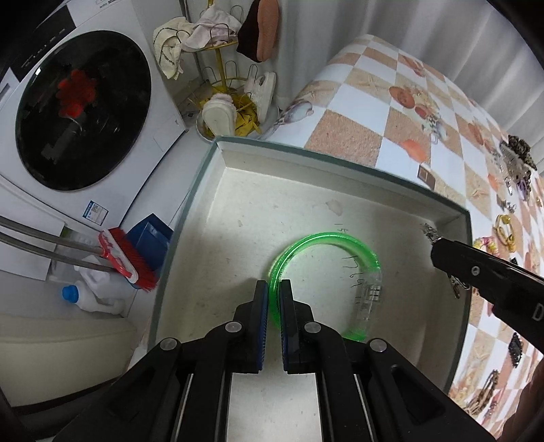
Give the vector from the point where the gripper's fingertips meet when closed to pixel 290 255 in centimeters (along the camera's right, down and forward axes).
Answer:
(1.0, -2.0, 0.1)

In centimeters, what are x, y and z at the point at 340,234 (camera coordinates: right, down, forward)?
(4.3, 0.2, 13.3)

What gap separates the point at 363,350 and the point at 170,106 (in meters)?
0.91

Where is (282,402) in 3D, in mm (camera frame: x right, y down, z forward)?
(5, 117, 109)

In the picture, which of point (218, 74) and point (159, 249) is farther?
point (218, 74)

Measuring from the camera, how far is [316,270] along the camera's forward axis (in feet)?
0.44

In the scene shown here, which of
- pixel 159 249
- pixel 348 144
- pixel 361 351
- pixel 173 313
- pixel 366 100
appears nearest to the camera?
pixel 361 351

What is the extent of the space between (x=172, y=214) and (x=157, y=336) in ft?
2.42

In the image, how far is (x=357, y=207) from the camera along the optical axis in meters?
0.15

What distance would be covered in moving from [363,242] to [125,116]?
746mm

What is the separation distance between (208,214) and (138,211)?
0.79 m

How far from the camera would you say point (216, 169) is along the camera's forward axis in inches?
5.47

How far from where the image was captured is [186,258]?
0.408 ft

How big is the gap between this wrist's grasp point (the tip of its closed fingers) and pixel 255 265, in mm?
19

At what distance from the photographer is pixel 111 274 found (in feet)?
1.68

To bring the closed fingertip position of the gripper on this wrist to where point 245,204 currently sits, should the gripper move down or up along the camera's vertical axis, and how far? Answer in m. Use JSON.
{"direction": "up", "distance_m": 0.055}

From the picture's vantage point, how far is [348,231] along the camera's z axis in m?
0.14

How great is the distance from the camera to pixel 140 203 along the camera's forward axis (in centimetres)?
74.4

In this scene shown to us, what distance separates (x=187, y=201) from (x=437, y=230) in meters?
0.20

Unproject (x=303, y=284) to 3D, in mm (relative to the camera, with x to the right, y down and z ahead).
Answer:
(18, 33, 131)

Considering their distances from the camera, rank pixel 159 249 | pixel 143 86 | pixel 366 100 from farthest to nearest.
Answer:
pixel 159 249
pixel 143 86
pixel 366 100

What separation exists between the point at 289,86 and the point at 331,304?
2.832ft

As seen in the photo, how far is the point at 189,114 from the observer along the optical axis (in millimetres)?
885

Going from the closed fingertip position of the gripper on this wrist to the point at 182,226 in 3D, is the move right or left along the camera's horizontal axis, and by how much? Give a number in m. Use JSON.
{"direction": "left", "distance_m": 0.052}

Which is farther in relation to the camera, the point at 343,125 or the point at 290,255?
the point at 343,125

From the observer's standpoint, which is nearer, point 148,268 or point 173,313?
point 173,313

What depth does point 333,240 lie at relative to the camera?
0.443 ft
